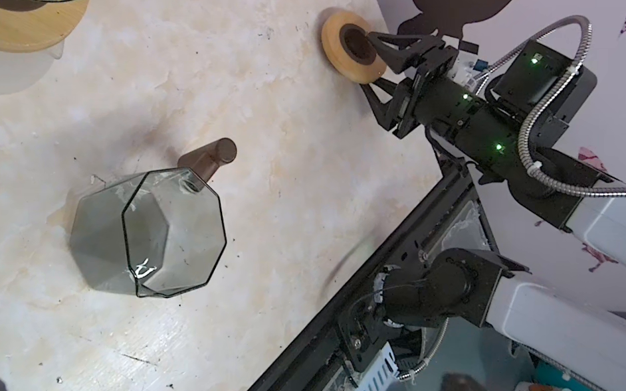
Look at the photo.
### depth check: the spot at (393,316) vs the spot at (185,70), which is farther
spot at (393,316)

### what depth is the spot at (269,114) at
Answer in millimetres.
505

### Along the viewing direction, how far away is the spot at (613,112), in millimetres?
679

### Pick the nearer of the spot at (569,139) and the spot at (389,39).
spot at (389,39)

